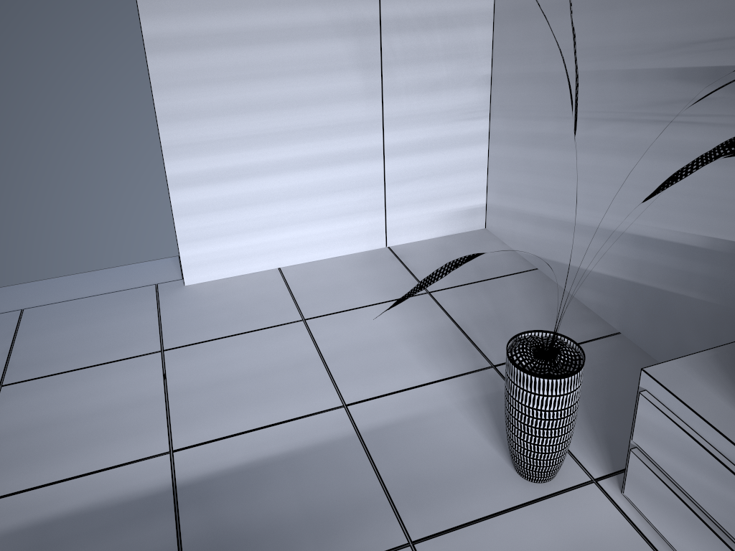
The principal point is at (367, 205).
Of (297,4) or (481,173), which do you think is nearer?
(297,4)

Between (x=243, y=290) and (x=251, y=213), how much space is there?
1.24 ft

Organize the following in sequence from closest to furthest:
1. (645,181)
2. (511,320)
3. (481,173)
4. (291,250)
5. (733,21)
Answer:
(733,21) < (645,181) < (511,320) < (291,250) < (481,173)

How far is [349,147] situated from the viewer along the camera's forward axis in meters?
3.15

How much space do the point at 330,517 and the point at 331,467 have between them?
7.5 inches

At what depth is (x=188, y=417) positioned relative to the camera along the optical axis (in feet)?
7.35

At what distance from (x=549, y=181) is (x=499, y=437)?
50.3 inches

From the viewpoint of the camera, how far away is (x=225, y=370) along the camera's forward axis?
2.48 meters

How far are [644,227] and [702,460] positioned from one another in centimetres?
105

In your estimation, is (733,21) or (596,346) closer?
(733,21)

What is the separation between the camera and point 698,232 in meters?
2.15

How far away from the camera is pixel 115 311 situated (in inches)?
115

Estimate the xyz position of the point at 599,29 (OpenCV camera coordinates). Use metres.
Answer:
(0.90, -0.68, 2.45)

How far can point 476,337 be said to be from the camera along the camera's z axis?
2.63 meters

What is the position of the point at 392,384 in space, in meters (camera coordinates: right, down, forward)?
(0.10, 0.67, 2.37)

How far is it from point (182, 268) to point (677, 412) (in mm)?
2254

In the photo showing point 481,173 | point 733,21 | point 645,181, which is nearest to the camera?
point 733,21

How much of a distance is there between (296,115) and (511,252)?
1326 mm

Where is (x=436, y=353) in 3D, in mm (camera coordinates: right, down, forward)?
(275, 595, 2538)

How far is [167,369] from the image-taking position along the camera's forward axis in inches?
98.5

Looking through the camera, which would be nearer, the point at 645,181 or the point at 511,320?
the point at 645,181

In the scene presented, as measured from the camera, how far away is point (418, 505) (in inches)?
73.2

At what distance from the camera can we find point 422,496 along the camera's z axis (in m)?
1.89
